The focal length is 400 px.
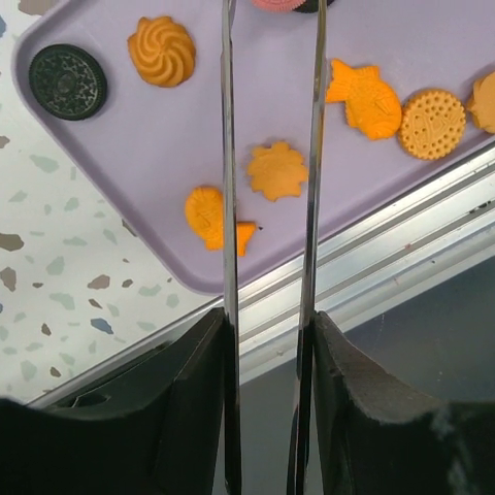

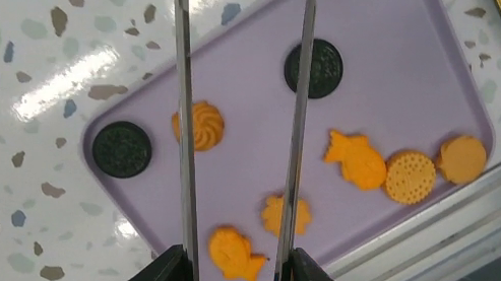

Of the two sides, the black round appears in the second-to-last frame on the left.
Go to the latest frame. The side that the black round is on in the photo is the left.
